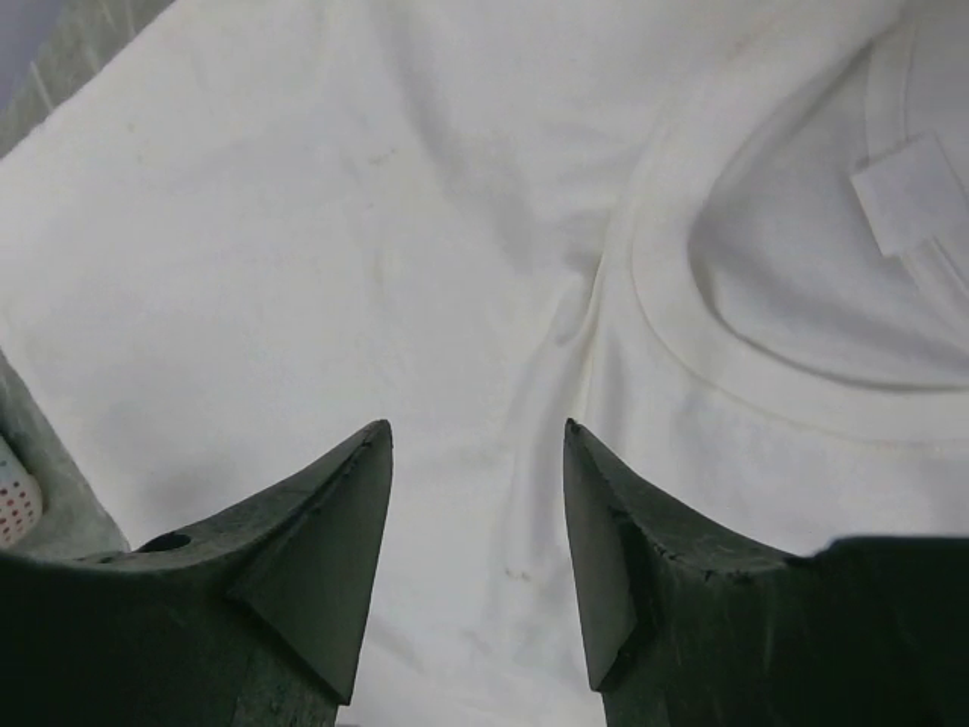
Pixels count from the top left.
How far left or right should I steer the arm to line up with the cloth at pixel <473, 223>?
Left: 0.006 meters.
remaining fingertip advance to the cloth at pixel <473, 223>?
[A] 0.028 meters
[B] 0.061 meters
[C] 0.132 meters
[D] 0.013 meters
[C] 0.132 meters
